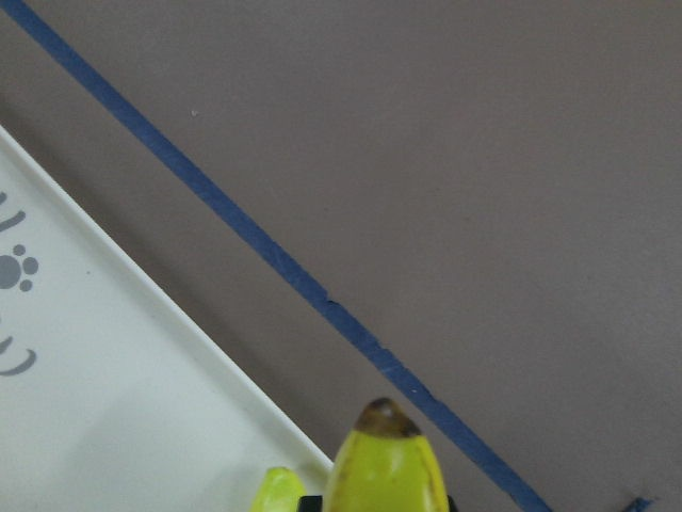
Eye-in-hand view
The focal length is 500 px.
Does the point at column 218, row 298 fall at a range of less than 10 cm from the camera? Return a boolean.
False
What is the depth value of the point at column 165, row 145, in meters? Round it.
0.24 m
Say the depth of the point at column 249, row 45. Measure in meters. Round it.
0.25 m
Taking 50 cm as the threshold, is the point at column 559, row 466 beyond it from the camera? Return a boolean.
False
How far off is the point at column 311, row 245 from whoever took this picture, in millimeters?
234 mm
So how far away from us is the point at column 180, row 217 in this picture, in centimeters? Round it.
23 cm
